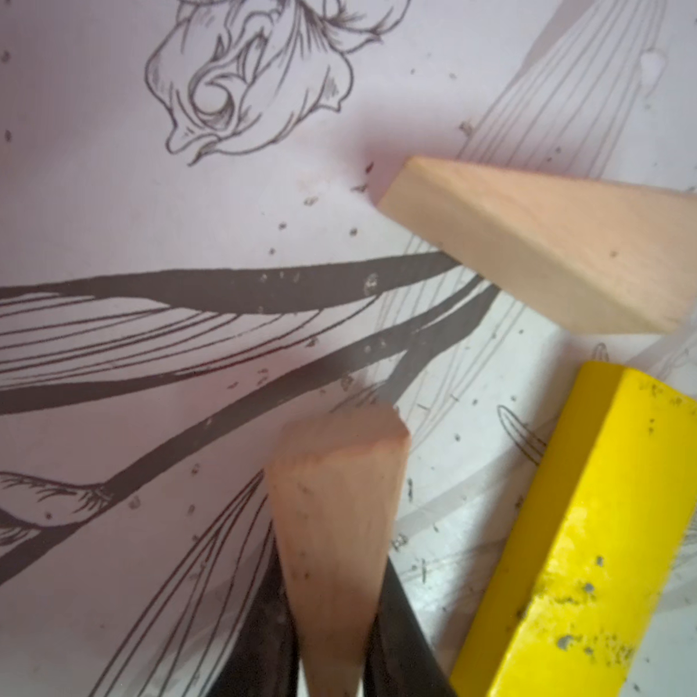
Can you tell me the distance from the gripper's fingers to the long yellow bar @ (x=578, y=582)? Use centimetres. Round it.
6
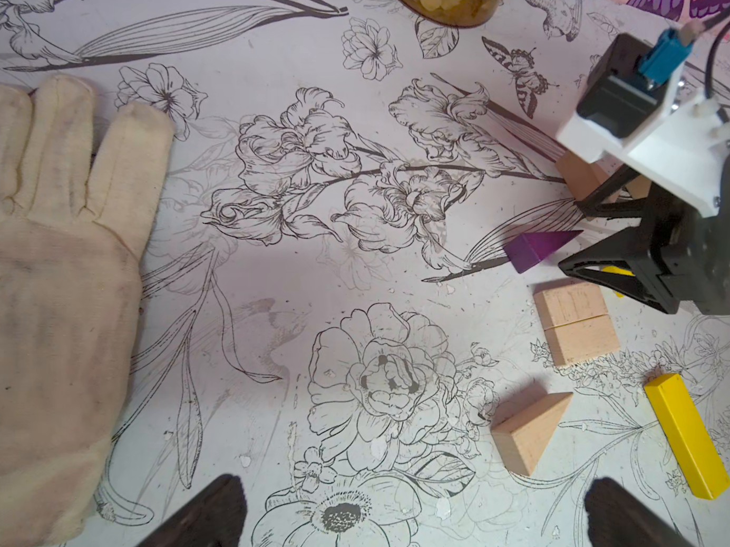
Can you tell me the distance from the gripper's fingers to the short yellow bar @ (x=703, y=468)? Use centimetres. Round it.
31
